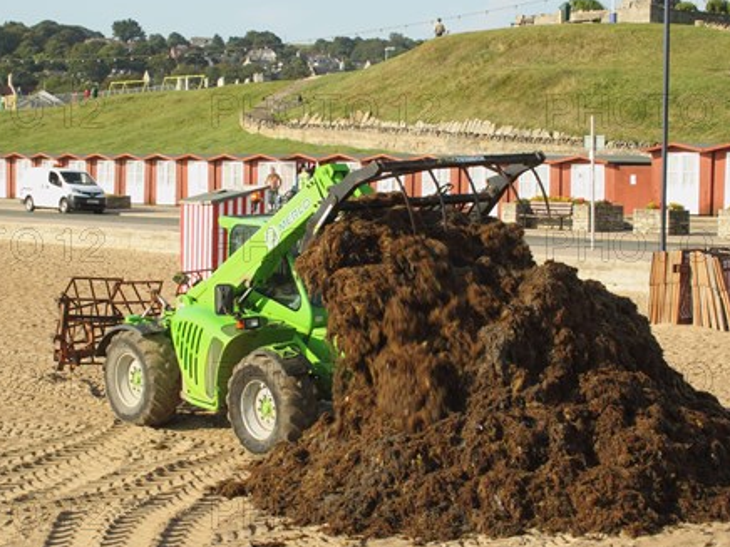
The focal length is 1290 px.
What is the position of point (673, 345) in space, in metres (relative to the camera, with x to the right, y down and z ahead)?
(4.38, 1.02, 18.30)

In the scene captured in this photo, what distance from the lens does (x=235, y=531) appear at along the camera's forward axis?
9.44 metres

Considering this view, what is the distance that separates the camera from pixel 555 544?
29.3 feet

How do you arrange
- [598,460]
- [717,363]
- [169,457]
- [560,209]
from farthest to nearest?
[560,209]
[717,363]
[169,457]
[598,460]

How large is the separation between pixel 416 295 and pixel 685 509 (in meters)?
2.64

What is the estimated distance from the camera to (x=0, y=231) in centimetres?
3716

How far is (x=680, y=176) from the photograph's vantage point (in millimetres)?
45120

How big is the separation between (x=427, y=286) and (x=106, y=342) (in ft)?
16.3

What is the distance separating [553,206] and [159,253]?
14.6 meters

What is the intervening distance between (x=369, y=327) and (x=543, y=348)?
4.64 ft

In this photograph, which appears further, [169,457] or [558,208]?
[558,208]

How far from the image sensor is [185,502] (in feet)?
33.7

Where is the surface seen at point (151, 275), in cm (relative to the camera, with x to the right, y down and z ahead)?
(-462, 4, 2809)

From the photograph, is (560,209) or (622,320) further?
(560,209)

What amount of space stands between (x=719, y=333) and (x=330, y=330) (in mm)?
10542

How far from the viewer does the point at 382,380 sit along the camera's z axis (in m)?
10.3

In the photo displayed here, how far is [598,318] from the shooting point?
35.9ft

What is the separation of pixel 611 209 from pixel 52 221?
18.1m

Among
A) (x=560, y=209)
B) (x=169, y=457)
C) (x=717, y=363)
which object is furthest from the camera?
(x=560, y=209)

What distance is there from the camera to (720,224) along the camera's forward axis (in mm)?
38378

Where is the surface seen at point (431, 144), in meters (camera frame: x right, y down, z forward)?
(4.00, -7.79, 78.33)

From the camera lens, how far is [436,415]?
1001cm
